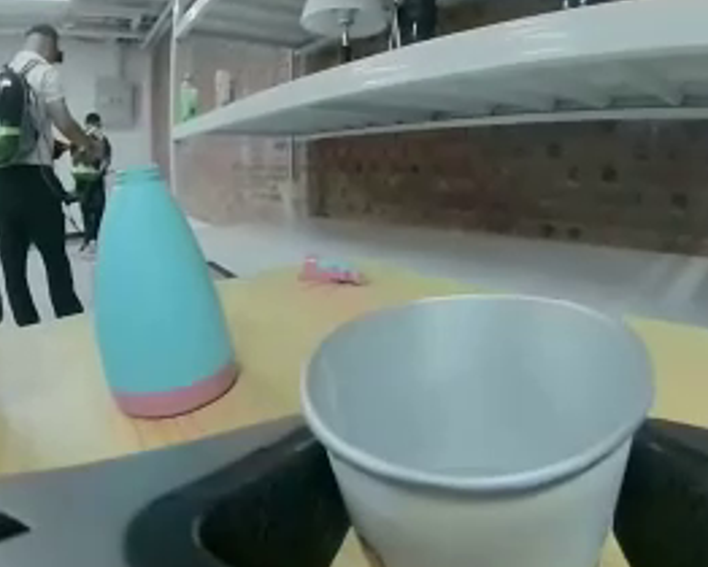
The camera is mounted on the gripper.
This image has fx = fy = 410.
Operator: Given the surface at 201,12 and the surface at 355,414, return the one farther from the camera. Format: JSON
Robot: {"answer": "surface at 201,12"}
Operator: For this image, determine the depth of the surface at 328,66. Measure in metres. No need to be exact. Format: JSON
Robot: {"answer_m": 1.8}
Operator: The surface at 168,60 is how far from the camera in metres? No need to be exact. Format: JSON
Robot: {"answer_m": 4.4}
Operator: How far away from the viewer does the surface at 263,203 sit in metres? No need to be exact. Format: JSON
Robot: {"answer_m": 2.6}
